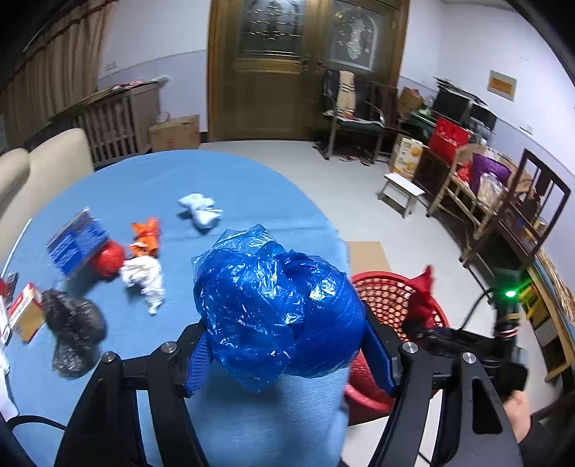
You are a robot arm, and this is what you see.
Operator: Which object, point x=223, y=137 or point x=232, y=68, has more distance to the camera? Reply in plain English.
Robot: Comparing point x=232, y=68 and point x=223, y=137, the more distant object is point x=223, y=137.
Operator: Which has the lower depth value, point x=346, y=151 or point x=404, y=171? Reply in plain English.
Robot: Between point x=346, y=151 and point x=404, y=171, the one closer to the camera is point x=404, y=171.
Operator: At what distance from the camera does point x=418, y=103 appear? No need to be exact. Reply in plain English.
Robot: Point x=418, y=103 is at a depth of 1.9 m.
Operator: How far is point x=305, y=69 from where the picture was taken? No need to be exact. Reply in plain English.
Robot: Point x=305, y=69 appears at a camera distance of 1.9 m.
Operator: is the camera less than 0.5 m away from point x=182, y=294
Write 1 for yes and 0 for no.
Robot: 1
